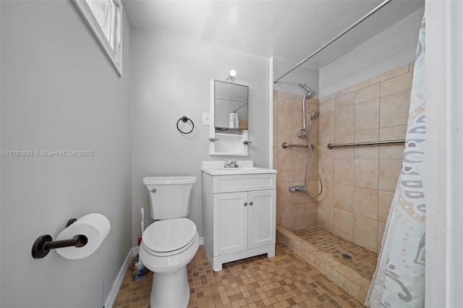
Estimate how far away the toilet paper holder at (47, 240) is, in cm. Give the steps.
Opposite edges: (35, 259), (80, 234)
True span ≈ 15.5 cm
Span in the image = √((80 - 35)² + (259 - 234)²) = 51 px
Focal length ≈ 160 px
Depth = focal length × true span / span in the image = 160 × 15.5 / 51 = 48.6 cm
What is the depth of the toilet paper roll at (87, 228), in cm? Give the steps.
Opposite edges: (59, 255), (108, 219)
True span ≈ 21.3 cm
Span in the image = √((108 - 59)² + (255 - 219)²) = 61 px
Depth = focal length × true span / span in the image = 160 × 21.3 / 61 = 55.9 cm
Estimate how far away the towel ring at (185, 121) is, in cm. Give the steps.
Opposite edges: (175, 125), (194, 125)
True span ≈ 19.5 cm
Span in the image = 194 - 175 = 19 px
Depth = focal length × true span / span in the image = 160 × 19.5 / 19 = 164.2 cm
